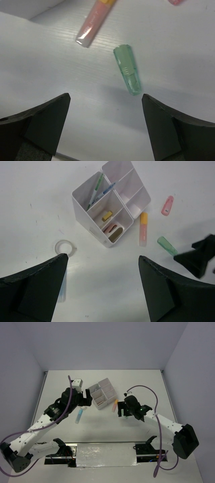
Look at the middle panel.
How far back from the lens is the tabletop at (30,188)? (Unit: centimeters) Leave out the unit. 40
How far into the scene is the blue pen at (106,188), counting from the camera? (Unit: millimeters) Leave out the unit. 327
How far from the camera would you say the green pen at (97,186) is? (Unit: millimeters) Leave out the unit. 331
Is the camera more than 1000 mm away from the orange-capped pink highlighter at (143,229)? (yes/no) No
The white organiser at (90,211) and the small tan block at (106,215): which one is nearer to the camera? white organiser
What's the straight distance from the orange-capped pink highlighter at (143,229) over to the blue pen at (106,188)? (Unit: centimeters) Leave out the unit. 18
